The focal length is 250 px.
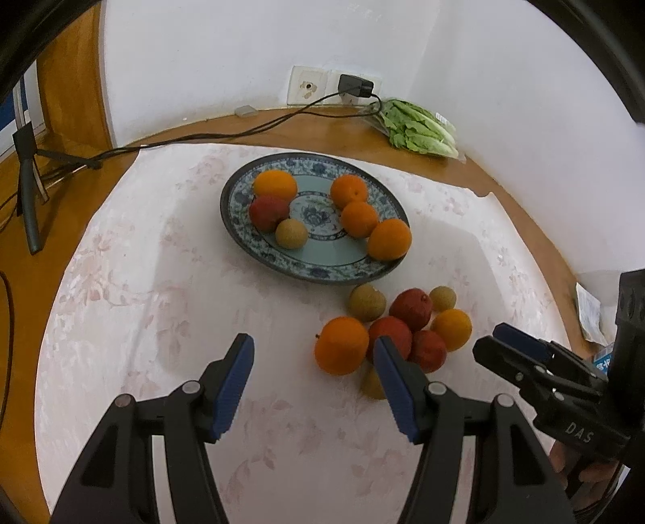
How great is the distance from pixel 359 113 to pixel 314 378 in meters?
0.450

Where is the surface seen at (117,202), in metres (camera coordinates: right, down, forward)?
(-0.204, -0.076, 0.192)

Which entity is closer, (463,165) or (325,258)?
(325,258)

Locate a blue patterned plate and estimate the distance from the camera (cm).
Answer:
[322,274], 18.3 cm

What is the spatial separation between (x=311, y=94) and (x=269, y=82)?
0.101 m

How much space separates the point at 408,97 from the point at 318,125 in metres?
0.427

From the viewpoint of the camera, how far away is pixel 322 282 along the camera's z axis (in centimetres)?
16.7

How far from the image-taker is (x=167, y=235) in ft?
0.602

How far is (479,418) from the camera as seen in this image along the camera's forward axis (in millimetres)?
59

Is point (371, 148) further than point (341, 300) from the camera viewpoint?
Yes

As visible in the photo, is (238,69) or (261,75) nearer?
(238,69)

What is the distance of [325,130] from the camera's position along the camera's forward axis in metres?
0.371

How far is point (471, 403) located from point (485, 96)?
708 millimetres

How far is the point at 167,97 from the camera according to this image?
0.259m

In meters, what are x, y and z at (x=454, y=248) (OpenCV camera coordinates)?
(0.165, -0.031, 0.254)

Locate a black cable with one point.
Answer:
(241,132)

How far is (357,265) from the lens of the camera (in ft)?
0.653

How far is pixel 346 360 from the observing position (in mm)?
133

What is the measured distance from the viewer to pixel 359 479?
0.372 ft
